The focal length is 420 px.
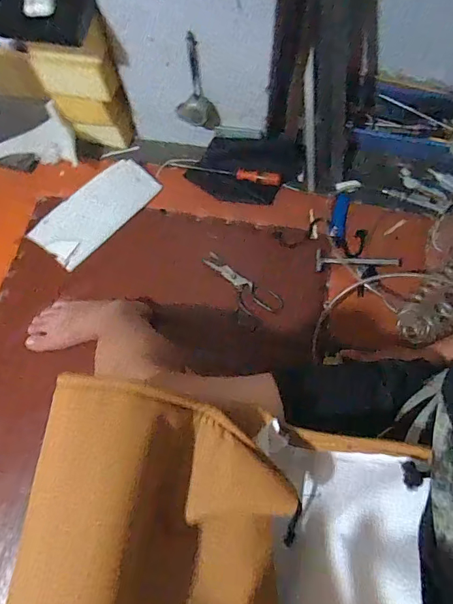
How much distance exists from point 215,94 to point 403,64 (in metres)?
0.504

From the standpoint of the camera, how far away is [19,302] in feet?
3.006

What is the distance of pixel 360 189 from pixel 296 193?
158 mm

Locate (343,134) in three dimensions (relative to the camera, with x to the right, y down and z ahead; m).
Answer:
(0.292, -0.419, 1.017)

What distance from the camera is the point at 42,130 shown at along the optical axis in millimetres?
993

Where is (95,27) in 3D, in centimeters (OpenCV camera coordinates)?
(-24.9, -52.6, 78.9)

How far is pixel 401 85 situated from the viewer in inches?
41.44

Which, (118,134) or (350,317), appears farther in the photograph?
(118,134)

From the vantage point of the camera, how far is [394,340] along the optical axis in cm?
78.5

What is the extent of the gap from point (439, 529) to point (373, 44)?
1.055 m

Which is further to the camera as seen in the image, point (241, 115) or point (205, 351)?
point (241, 115)

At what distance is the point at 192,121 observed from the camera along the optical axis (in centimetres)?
96.0

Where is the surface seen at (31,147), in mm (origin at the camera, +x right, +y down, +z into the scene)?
(-472, -374, 1016)

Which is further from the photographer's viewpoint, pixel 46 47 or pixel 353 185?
pixel 353 185

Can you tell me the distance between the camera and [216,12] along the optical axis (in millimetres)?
727

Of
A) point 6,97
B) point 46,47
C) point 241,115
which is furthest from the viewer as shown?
point 6,97

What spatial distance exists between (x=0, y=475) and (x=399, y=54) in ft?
4.167

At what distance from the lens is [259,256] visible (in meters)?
0.926

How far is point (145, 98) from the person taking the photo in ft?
3.030

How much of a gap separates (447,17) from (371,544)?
110.2cm

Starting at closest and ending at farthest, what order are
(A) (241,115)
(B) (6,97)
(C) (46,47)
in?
(C) (46,47) < (A) (241,115) < (B) (6,97)

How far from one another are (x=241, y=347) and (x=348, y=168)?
533 millimetres

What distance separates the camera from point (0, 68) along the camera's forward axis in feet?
3.384
